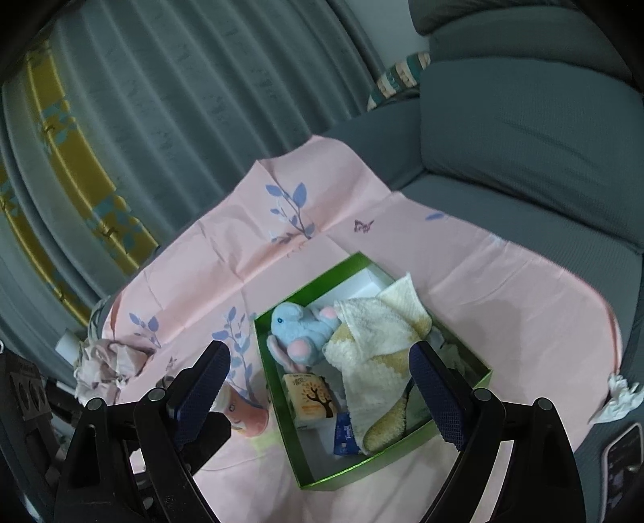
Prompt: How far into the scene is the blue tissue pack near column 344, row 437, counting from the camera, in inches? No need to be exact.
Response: about 9 in

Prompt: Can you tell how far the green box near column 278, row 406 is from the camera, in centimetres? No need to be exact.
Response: about 25 cm

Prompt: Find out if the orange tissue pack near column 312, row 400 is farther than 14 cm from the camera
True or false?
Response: true

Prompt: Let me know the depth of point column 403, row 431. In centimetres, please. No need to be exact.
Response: about 20 cm

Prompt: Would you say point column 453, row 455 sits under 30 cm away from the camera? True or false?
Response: true

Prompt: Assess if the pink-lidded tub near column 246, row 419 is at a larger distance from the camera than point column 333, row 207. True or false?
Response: false

